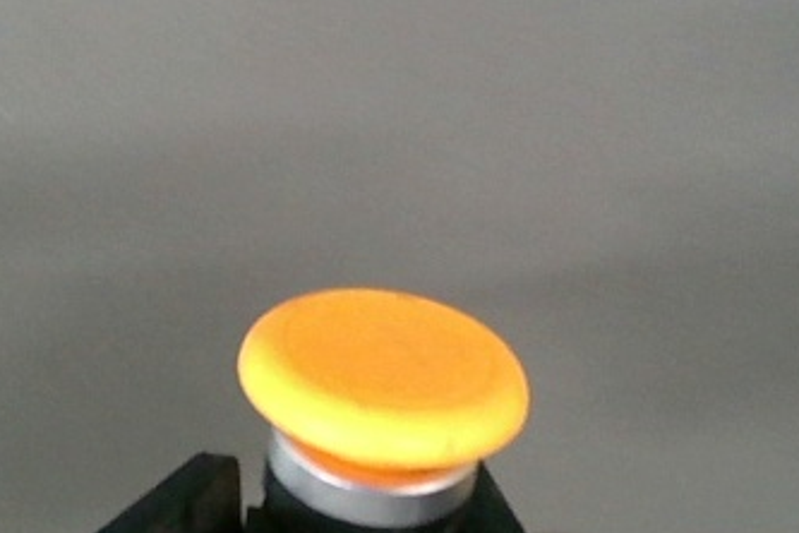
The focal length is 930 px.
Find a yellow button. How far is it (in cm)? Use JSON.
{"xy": [382, 378], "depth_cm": 11.8}
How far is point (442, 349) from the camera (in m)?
0.13
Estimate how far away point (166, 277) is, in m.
0.30
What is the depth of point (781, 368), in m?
0.29
